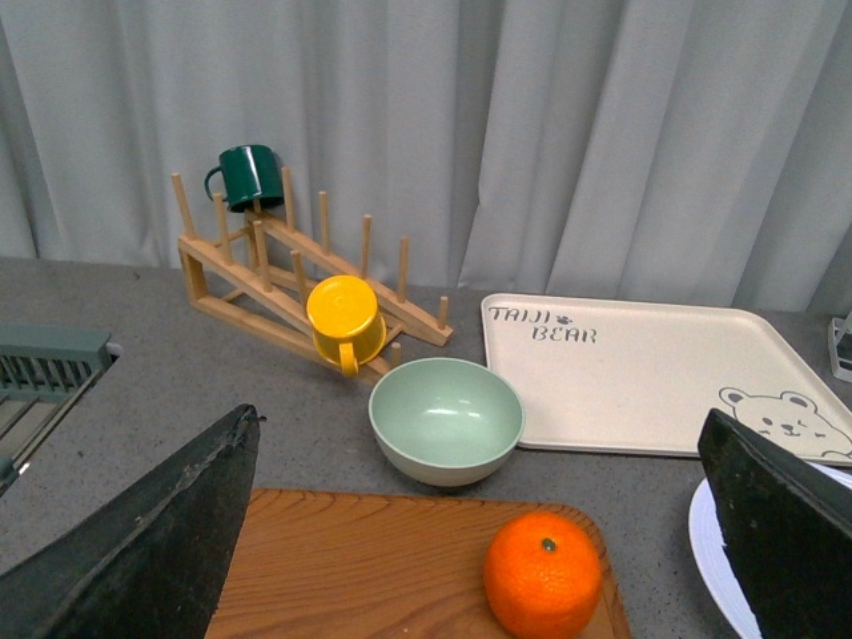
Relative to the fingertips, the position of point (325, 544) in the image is lower.
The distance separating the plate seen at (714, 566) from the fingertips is 38 cm.
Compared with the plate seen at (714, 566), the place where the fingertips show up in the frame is higher.
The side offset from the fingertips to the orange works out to 6 cm right.
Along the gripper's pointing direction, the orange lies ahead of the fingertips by 12 cm.
